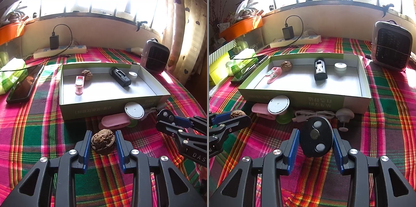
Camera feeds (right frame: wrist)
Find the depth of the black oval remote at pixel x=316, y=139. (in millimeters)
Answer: 103 millimeters
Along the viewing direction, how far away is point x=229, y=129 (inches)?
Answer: 4.0 inches
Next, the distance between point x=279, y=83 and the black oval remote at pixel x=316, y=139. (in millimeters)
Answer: 165 millimeters
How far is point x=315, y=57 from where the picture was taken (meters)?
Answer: 0.246 meters
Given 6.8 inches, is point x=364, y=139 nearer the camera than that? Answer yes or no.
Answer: Yes
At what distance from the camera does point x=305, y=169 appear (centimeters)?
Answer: 11.0 centimeters
